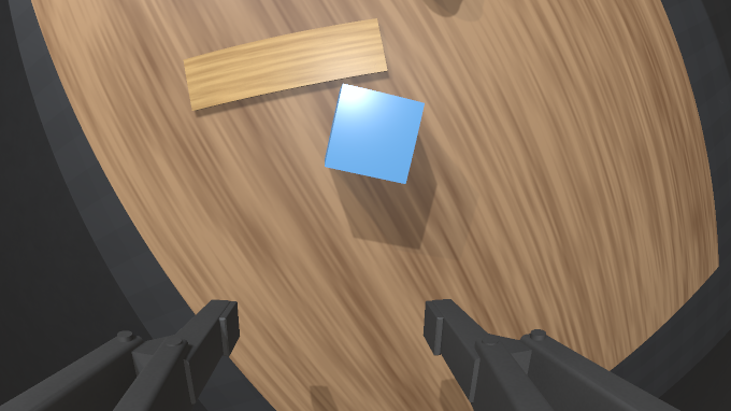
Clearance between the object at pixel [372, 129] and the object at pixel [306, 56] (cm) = 0.5
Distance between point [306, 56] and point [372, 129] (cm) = 5.8
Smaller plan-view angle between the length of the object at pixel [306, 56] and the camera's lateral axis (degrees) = 10
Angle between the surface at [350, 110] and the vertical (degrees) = 90
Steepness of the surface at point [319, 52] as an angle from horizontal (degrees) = 0
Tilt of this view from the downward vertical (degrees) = 15
